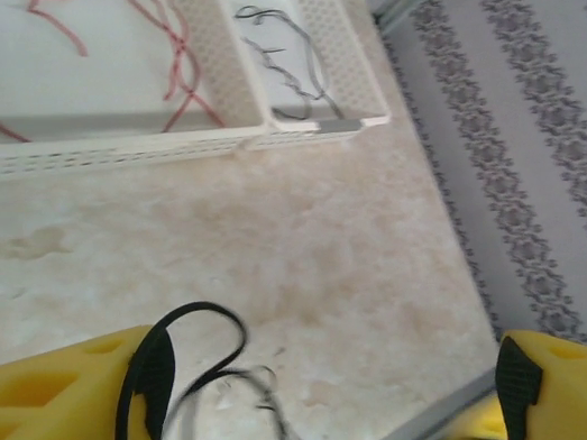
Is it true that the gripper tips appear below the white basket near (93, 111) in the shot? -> Yes.
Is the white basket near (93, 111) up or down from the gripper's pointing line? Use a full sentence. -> For pointing at the white basket near (93, 111), the required vertical shift in gripper coordinates is down.
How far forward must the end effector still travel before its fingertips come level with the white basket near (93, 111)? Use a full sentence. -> The remaining forward travel before the fingers are even with the white basket near (93, 111) is 35.9 centimetres.
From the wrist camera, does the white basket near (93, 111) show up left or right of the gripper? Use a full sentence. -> Compared with the jaws, the white basket near (93, 111) is off to the left.
